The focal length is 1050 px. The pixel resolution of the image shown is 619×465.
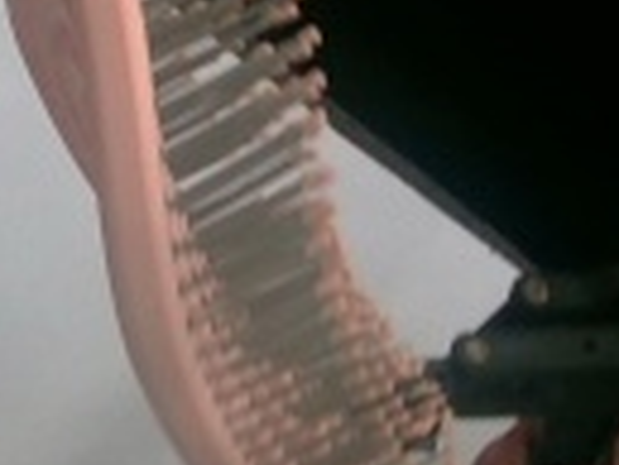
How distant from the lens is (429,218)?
0.50 metres

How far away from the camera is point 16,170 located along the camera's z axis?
1.278 feet

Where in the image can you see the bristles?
[271,194]

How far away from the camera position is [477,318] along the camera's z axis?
467 millimetres

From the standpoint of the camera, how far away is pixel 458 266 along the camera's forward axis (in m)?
0.48

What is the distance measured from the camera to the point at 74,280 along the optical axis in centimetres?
37.0

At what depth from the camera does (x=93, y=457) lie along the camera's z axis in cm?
32.8

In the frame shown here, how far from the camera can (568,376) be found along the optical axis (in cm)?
23.2
